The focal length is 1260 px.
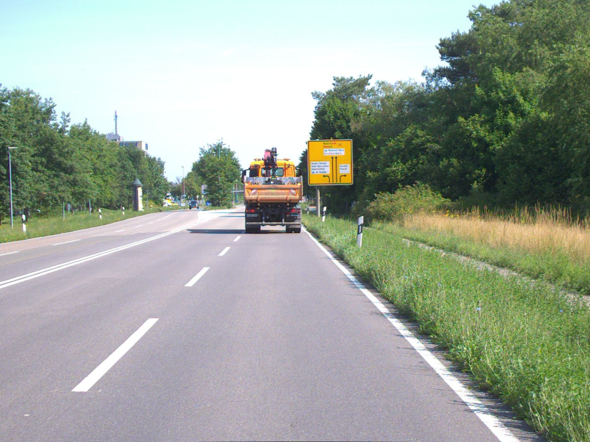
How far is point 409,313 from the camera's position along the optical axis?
16.4m

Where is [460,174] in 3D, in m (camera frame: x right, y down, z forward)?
(9.65, -2.74, 73.92)

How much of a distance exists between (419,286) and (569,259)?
25.6 feet

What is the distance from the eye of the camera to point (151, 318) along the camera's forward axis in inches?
616

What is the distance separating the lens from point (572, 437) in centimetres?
758

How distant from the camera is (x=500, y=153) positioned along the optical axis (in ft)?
238

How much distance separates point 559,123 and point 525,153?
488 centimetres

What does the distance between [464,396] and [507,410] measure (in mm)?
703

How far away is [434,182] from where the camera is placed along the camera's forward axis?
243 ft

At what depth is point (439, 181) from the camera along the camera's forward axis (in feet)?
242

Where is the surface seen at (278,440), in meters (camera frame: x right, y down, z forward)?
(-0.11, 1.38, 7.97)

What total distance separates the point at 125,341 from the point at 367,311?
460 centimetres

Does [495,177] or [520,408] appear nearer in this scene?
[520,408]

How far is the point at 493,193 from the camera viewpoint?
225 ft

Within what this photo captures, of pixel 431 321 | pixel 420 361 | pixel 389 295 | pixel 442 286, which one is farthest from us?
pixel 389 295

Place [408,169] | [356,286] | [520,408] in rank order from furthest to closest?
1. [408,169]
2. [356,286]
3. [520,408]

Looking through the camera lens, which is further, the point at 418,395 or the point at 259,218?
the point at 259,218

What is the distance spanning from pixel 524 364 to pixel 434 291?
21.5 ft

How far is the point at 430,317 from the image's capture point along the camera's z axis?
14.9 m

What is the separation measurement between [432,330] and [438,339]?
55 centimetres

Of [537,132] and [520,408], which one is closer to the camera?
[520,408]

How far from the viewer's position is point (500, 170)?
239 feet

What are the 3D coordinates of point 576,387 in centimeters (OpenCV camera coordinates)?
(189, 111, 846)
